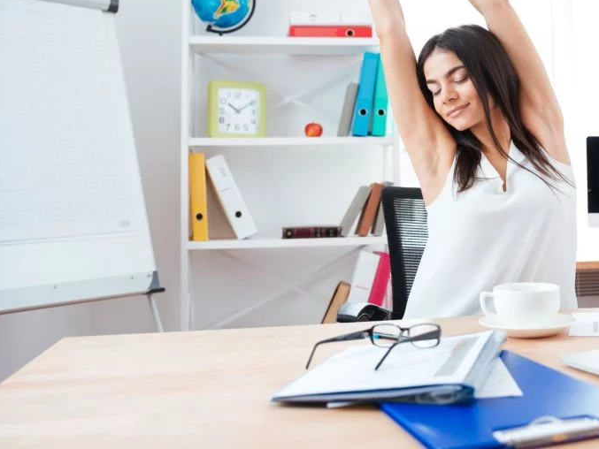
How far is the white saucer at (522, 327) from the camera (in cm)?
94.1
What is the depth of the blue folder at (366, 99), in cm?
262.9
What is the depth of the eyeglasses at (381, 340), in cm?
90.9
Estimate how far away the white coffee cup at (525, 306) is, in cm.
97.2
